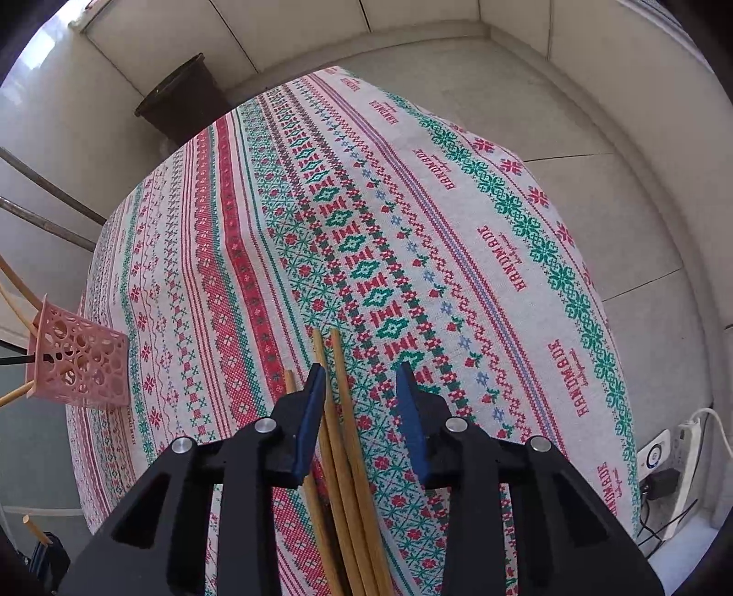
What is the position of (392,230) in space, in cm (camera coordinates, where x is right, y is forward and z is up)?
(1.7, 15.5, 4.1)

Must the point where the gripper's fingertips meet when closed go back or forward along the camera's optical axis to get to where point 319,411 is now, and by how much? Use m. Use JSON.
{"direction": "back", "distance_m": 0.032}

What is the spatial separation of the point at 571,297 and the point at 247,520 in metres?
0.16

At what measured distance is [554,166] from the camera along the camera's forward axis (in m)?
0.41

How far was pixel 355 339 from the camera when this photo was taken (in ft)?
0.47

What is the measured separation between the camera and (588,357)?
105 mm

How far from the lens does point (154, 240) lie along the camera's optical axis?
0.703ft

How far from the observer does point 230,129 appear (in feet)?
0.79

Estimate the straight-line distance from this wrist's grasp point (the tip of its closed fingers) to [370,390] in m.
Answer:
0.008

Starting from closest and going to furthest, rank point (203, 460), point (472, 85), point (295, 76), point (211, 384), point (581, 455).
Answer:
point (203, 460), point (581, 455), point (211, 384), point (472, 85), point (295, 76)

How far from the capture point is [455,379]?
0.404ft

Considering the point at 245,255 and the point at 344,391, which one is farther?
the point at 245,255

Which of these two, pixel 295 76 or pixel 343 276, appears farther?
pixel 295 76

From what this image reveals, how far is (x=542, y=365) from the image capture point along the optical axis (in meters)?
0.11

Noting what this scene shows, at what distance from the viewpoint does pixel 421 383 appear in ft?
0.42

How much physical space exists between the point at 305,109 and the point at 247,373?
228 millimetres

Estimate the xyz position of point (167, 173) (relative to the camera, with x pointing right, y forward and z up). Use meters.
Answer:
(-0.233, 0.253, 0.156)

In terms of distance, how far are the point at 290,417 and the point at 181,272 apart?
164 mm

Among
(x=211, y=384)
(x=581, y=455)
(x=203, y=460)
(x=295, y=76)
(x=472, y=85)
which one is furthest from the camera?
(x=295, y=76)

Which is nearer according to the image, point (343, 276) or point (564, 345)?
point (564, 345)

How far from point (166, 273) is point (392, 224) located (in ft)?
0.59

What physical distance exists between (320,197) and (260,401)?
12.6 cm

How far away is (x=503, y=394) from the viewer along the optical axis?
0.11 metres

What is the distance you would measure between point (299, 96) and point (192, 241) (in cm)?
17.9

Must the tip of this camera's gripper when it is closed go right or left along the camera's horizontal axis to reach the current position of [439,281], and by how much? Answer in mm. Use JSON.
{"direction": "right", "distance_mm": 38}

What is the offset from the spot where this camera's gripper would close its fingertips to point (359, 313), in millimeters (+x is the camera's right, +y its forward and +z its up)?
(-2, 17, 31)

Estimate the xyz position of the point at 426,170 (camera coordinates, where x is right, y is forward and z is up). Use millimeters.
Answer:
(40, 160, 83)
